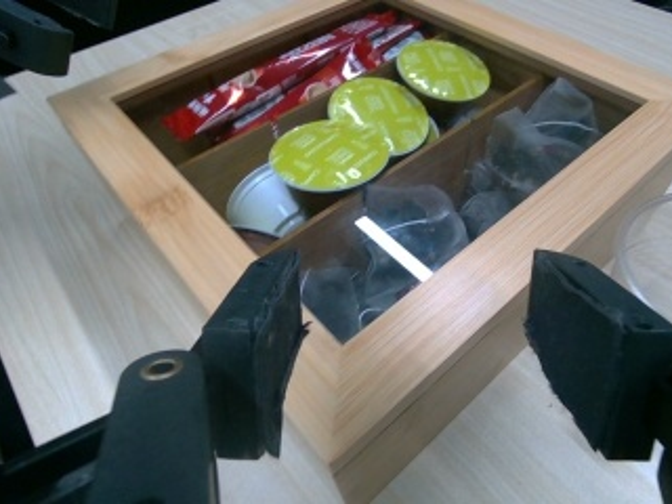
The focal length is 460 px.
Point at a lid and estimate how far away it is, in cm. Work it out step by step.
Pixel: (442, 68)
Edges: (397, 57), (488, 83)
Apparent size = sqrt((488 - 397)**2 + (83 - 57)**2) = 95 px
Physical size ~ 5.2 cm
Distance from the camera = focal length * physical size / apparent size = 460 * 5.2 / 95 = 25.2 cm
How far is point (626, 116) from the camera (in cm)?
22.2
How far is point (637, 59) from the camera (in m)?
0.393
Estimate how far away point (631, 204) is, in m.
0.195
